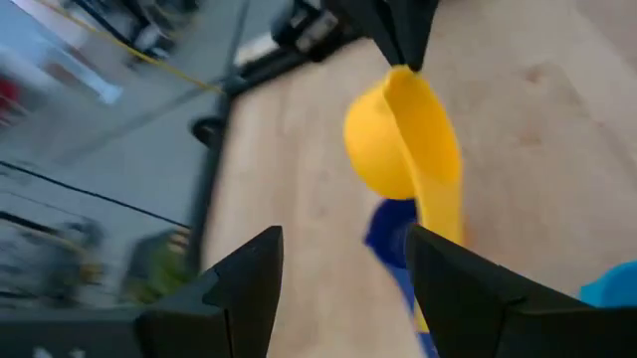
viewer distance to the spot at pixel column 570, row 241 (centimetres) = 25.5
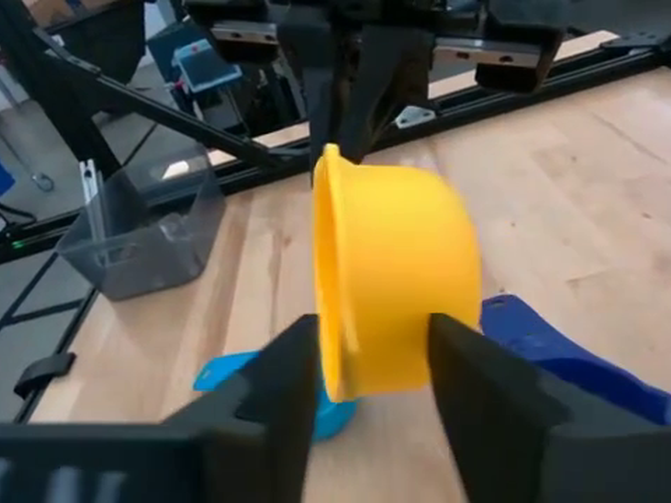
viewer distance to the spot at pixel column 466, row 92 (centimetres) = 60.3
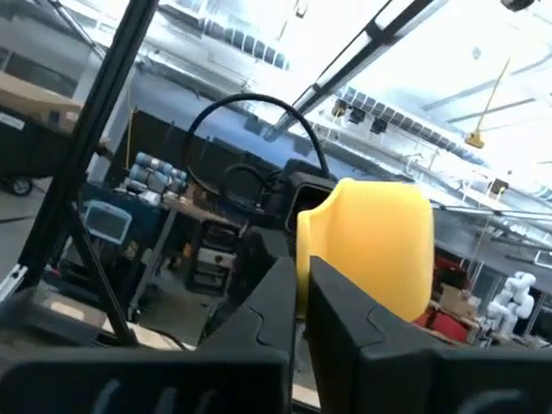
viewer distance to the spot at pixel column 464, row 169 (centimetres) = 509.9
